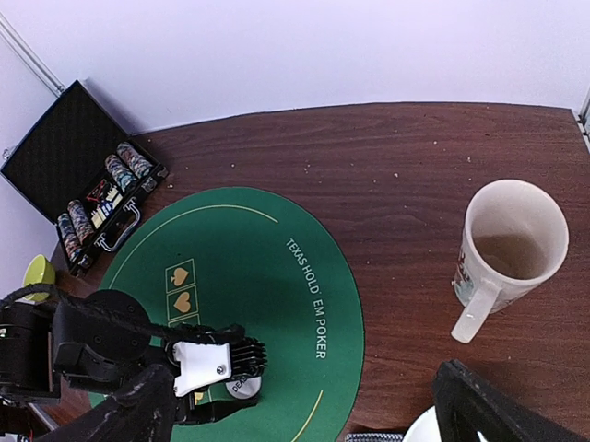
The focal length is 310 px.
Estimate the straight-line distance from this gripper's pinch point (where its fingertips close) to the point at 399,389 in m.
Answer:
0.257

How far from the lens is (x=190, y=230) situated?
0.491 m

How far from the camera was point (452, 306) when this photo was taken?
0.315 metres

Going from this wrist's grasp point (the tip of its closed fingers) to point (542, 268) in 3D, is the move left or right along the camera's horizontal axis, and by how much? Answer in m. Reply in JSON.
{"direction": "right", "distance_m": 0.208}

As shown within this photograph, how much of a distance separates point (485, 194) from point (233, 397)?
1.157 ft

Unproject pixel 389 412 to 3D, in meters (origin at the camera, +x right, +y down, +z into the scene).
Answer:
(0.095, 0.205, 0.279)

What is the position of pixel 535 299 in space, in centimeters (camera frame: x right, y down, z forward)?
(27.2, 9.3, 28.1)

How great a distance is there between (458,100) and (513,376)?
0.428m

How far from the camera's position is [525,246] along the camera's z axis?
25.2cm

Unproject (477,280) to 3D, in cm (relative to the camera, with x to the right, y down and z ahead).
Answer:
(14.6, 5.0, 22.5)

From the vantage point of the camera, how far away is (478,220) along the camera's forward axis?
25.0 centimetres

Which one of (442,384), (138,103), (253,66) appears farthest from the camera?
(138,103)

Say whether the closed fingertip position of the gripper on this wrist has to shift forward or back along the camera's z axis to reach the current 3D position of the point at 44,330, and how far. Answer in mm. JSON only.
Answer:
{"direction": "forward", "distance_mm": 100}

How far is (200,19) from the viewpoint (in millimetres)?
425

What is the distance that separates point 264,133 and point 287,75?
114 mm

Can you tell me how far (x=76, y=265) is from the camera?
1.666ft

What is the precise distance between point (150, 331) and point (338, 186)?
32.1cm

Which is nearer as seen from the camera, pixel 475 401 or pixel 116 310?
pixel 475 401

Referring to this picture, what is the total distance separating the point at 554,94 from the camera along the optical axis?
1.229 ft

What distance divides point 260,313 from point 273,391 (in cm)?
10.1

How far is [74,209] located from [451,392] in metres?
0.762

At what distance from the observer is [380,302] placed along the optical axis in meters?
0.345

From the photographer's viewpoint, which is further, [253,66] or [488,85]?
[253,66]

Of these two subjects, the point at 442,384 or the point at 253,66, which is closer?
the point at 442,384

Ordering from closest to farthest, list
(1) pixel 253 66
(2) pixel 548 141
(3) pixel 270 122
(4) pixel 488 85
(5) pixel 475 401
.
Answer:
(5) pixel 475 401, (2) pixel 548 141, (4) pixel 488 85, (1) pixel 253 66, (3) pixel 270 122

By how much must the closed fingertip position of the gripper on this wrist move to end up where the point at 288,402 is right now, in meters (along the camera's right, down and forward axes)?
(-0.015, 0.156, 0.223)

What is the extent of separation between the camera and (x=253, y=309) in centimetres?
38.7
